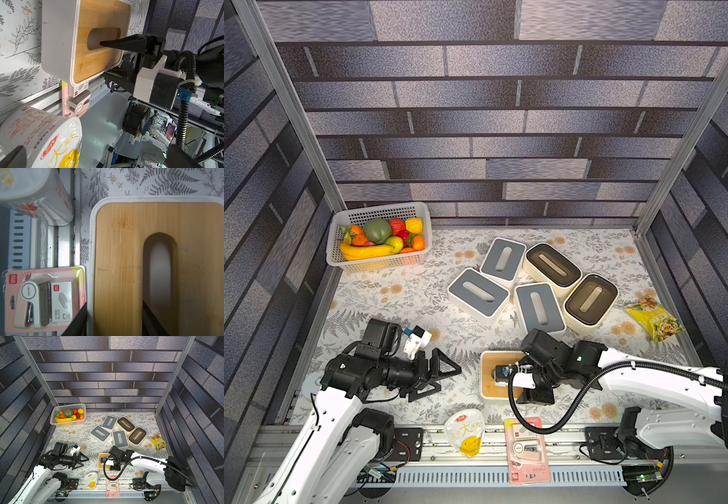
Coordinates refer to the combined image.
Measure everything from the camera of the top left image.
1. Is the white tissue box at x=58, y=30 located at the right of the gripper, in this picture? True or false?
false
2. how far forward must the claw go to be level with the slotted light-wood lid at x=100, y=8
5.9 inches
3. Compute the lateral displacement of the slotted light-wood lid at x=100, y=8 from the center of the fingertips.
0.3 inches right
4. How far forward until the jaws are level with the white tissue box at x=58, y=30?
4.6 inches
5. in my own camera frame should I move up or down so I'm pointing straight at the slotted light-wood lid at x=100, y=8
up
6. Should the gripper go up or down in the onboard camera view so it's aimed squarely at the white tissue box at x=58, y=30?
up
